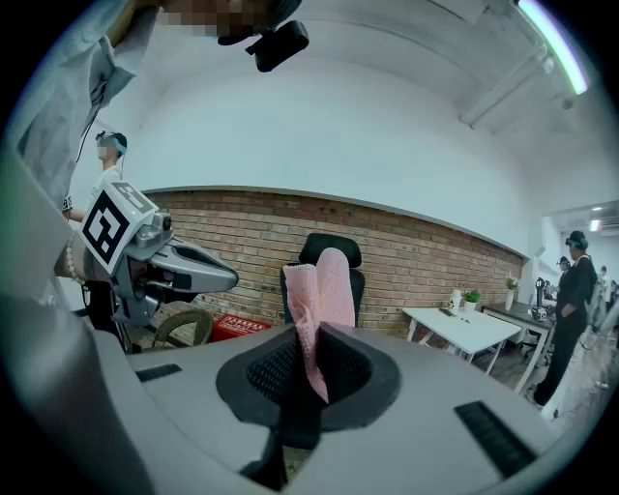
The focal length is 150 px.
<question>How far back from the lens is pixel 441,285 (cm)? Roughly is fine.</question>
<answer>108 centimeters</answer>
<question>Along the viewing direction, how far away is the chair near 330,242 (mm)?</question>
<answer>878 millimeters</answer>
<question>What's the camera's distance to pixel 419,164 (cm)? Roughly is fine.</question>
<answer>100 centimeters</answer>
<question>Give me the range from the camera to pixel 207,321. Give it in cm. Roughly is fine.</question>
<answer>65 centimeters</answer>
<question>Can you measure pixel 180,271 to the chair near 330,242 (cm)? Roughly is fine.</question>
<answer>80 centimeters</answer>
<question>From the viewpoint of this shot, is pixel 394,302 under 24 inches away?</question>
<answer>no</answer>
